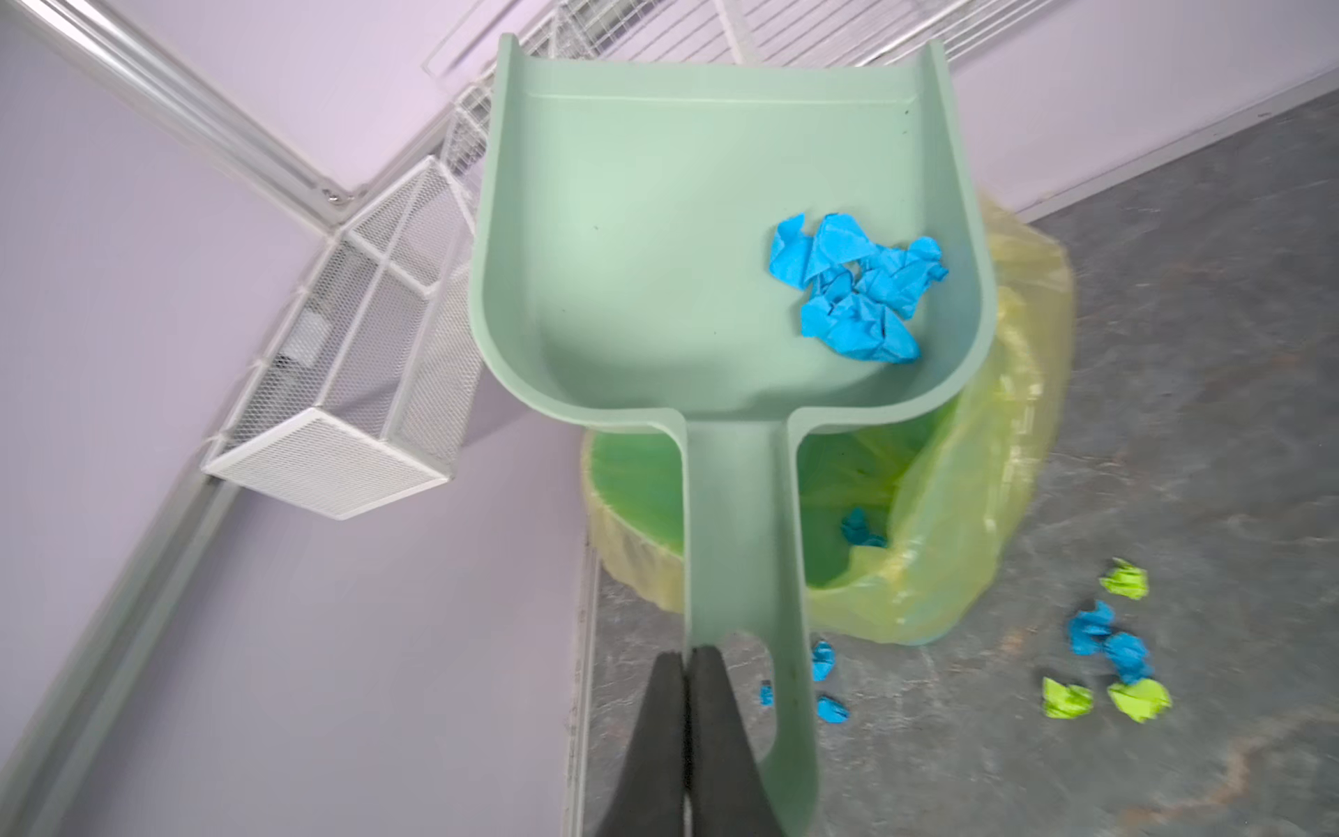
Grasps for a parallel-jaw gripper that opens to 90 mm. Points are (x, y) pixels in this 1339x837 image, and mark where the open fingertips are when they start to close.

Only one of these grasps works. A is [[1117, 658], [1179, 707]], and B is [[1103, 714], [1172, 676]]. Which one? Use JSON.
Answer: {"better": "B", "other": "slips"}

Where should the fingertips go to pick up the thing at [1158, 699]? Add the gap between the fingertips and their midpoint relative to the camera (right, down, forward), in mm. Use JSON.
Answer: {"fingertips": [[1102, 739], [1165, 649]], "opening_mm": 69, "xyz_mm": [298, 172, 306]}

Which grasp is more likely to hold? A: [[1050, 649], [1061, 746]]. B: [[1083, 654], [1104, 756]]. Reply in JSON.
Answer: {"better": "A", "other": "slips"}

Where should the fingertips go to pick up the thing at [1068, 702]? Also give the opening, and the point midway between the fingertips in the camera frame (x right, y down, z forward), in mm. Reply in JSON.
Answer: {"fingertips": [[1046, 661], [1072, 730]], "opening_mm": 39, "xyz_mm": [263, 183, 325]}

